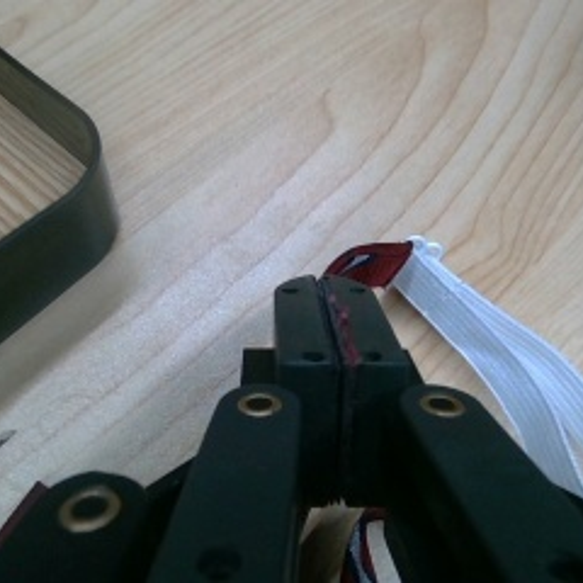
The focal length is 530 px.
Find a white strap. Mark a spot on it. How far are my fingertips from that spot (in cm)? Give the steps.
Where the fingertips would meet: pixel (312, 327), depth ≈ 11.4 cm
White strap: pixel (562, 419), depth ≈ 10.8 cm
Ahead = object depth - fingertip depth = 10.8 - 11.4 = -0.6 cm
Right of the fingertips ≈ 5.1 cm
Down from the fingertips ≈ 1.9 cm
Distance = √(ahead² + right² + down²) = √((-0.6)² + 5.1² + 1.9²) = 5.5 cm
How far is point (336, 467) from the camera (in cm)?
8.5
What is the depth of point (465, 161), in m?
0.164
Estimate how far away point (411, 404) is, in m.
0.073
